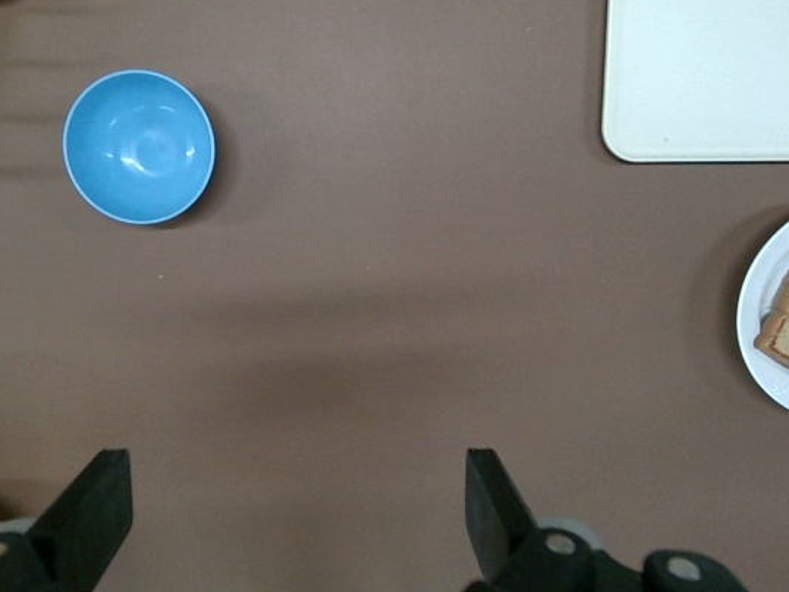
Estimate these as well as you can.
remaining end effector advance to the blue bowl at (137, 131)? 14.9 in from the fingertips.
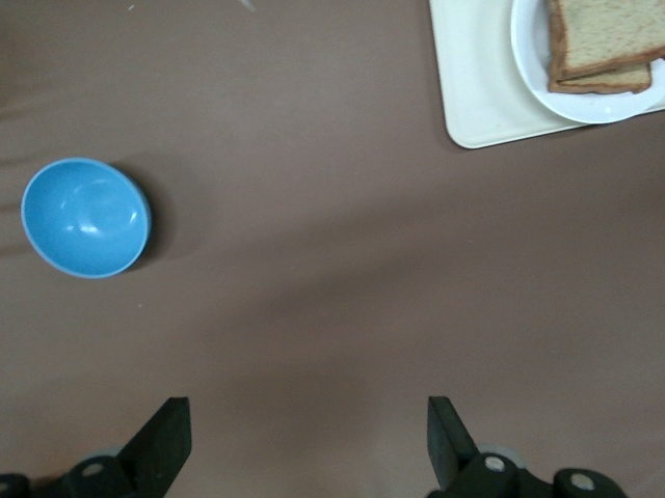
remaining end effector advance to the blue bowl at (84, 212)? 12.6 in from the fingertips.
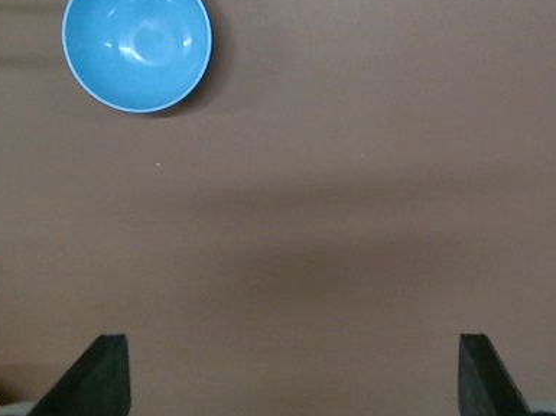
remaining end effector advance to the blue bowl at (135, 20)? 14.8 in from the fingertips.
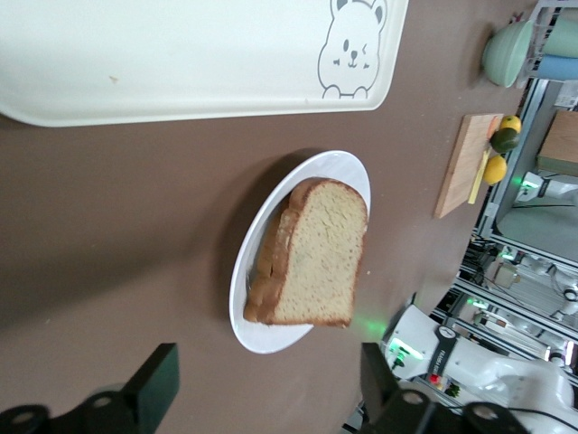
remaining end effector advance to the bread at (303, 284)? 6.2 in from the fingertips.
